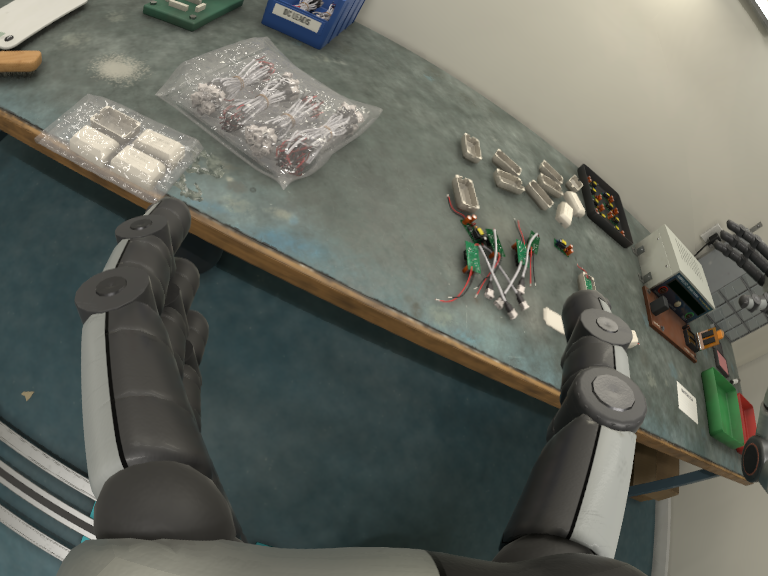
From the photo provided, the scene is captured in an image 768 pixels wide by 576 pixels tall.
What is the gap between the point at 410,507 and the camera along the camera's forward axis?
3.664 ft

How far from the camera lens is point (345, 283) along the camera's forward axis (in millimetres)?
466

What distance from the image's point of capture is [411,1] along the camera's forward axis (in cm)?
79.6

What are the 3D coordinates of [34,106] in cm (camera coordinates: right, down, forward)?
(-48.4, -25.1, 35.7)

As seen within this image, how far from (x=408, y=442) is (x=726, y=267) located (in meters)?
1.244

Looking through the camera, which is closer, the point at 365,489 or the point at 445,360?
the point at 365,489

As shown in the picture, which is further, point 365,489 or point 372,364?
point 372,364

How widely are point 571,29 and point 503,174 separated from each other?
457 millimetres

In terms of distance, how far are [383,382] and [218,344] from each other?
0.544 metres

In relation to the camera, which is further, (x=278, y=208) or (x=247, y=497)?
(x=247, y=497)

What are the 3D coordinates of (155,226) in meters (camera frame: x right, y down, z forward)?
(-0.062, -0.017, 0.095)

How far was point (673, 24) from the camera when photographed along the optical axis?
2.073ft

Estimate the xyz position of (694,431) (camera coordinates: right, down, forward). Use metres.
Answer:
(0.764, 0.353, 0.724)

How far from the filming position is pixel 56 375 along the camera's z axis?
81.3 cm

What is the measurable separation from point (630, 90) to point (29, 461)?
185.2cm

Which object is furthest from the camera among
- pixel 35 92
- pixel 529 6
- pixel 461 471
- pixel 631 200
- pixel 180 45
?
pixel 461 471

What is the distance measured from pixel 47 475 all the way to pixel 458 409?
1332 mm

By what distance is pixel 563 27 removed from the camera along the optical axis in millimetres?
749

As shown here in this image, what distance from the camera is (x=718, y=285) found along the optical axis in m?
1.007

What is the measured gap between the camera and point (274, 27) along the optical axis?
0.667 metres

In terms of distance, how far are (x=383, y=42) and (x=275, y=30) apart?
0.952ft

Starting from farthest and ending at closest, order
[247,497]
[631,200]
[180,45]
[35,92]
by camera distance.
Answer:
[631,200], [247,497], [180,45], [35,92]

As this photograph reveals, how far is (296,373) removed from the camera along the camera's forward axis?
3.836 ft
